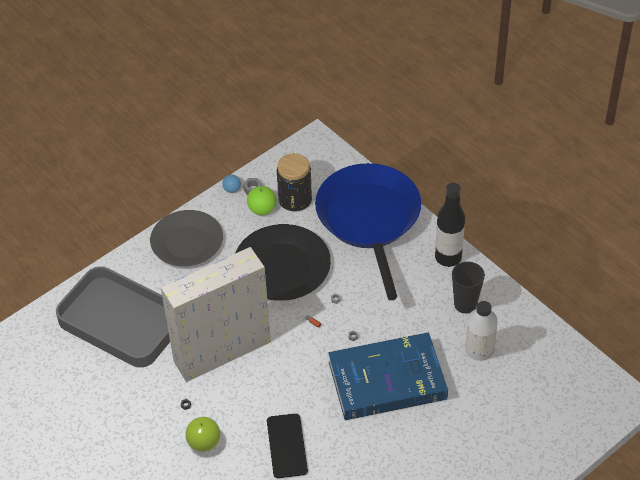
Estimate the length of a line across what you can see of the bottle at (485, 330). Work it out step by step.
Physical size ≈ 5.7 cm
Opposite edges: (467, 329), (495, 332)
Size in the image = √((495 − 467)² + (332 − 329)²) = 28 px
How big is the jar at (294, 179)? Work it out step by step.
Physical size ≈ 13.3 cm
Opposite edges: (294, 153), (294, 210)
Size in the image = 210 − 153 = 57 px
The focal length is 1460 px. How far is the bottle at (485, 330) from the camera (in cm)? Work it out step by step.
Depth = focal length × physical size / size in the image = 1460 × 5.7 / 28 = 297.2 cm
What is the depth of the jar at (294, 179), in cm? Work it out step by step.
Depth = focal length × physical size / size in the image = 1460 × 13.3 / 57 = 340.7 cm
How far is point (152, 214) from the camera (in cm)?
438.5
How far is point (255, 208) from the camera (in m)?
3.309
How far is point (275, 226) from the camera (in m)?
3.303
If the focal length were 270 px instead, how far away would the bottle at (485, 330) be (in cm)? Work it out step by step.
Depth = focal length × physical size / size in the image = 270 × 5.7 / 28 = 55.0 cm
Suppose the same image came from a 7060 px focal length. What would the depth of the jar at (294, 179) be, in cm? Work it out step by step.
Depth = focal length × physical size / size in the image = 7060 × 13.3 / 57 = 1647.3 cm
